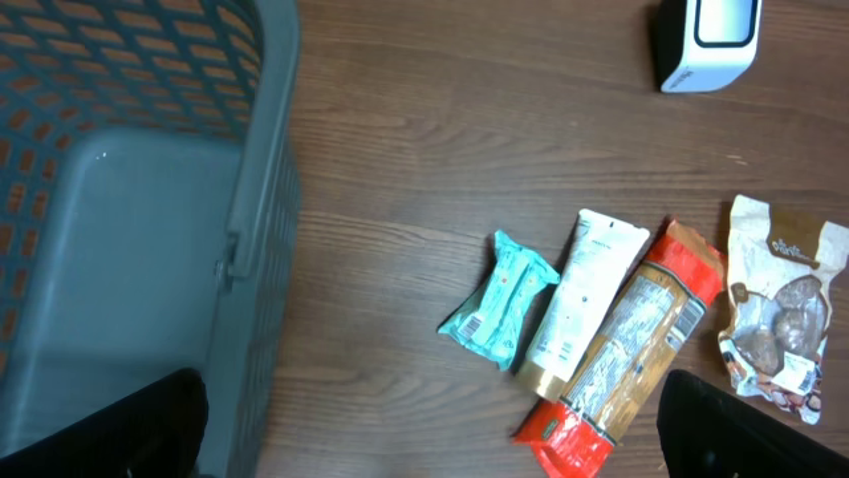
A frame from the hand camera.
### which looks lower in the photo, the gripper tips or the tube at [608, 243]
the gripper tips

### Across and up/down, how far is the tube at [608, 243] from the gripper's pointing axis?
0.196 m right, then 0.136 m down

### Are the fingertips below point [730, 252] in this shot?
yes

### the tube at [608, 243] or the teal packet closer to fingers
teal packet

